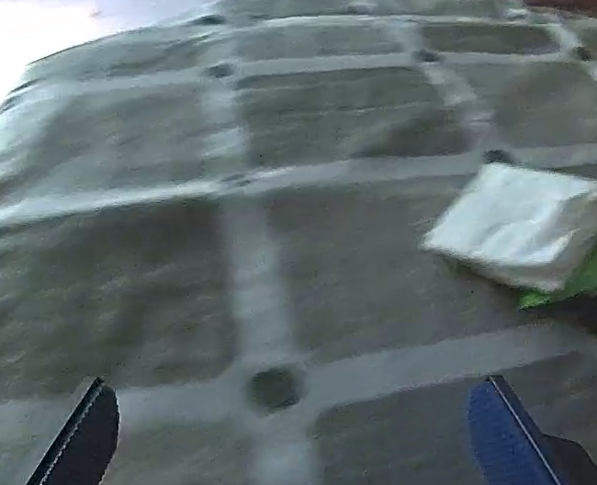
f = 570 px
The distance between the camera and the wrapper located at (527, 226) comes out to 18.9 cm.
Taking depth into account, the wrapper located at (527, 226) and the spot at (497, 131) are 10.7 cm apart.
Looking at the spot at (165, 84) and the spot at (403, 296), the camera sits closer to the spot at (403, 296).
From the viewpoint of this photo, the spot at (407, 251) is 21.9 cm away.
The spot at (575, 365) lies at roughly 18.4 cm from the camera.
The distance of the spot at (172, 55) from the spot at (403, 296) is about 21.1 cm.
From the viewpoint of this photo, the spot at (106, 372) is 17.8 cm away.
